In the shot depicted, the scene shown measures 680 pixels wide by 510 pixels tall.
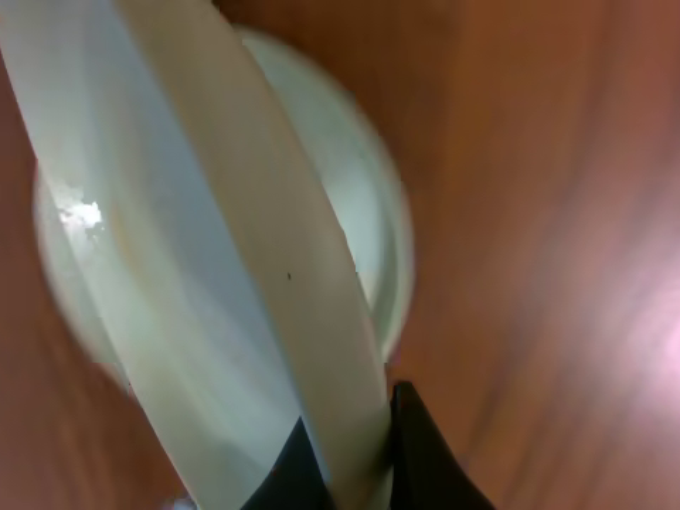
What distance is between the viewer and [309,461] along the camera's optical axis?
6.5cm

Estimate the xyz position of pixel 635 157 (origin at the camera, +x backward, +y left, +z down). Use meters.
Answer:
(-0.159, -0.105, -0.034)

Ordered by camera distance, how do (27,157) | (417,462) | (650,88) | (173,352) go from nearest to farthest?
1. (417,462)
2. (650,88)
3. (173,352)
4. (27,157)

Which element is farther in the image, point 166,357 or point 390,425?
point 166,357

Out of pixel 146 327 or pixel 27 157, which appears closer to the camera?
pixel 146 327

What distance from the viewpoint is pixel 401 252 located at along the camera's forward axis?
19.4cm

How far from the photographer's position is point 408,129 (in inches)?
7.15

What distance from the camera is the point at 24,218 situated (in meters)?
0.262

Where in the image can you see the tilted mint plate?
(208,242)

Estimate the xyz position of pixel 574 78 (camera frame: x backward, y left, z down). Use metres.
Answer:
(-0.160, -0.083, -0.063)

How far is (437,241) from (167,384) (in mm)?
125

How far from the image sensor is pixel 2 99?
245 mm

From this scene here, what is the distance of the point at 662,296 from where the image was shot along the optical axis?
167mm

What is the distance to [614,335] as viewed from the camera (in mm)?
177

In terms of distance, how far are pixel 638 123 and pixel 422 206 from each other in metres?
0.081

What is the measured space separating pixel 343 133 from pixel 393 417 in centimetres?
13.2

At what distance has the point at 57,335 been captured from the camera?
0.913ft

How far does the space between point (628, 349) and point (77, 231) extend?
0.223 metres
